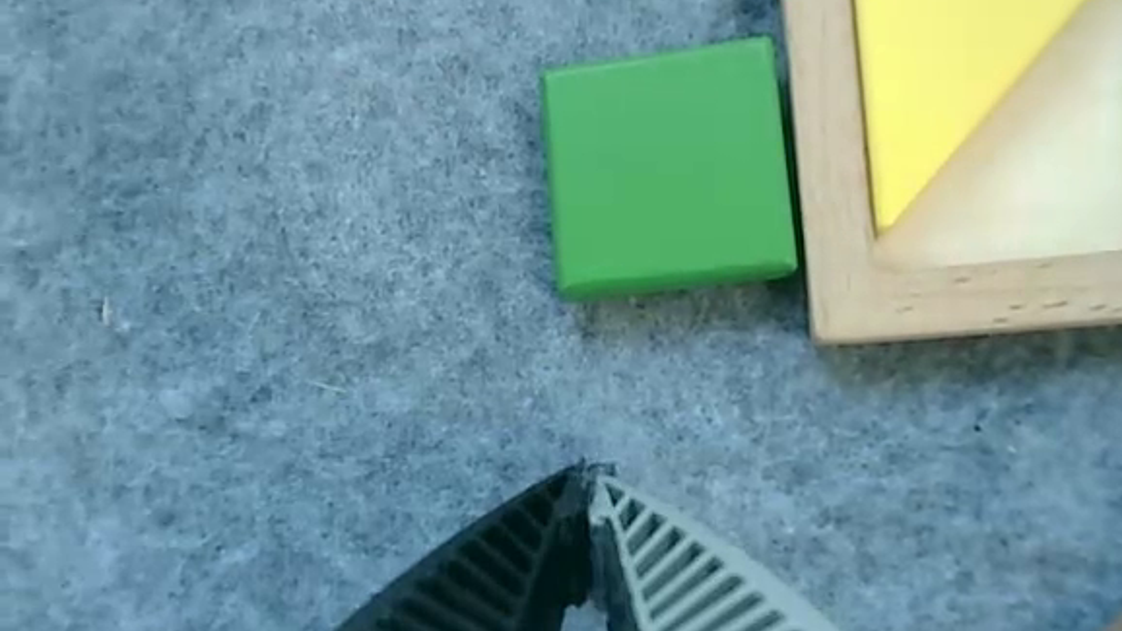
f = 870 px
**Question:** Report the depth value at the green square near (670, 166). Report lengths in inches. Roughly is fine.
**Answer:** about 5 inches

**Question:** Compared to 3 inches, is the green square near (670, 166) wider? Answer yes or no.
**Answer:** no

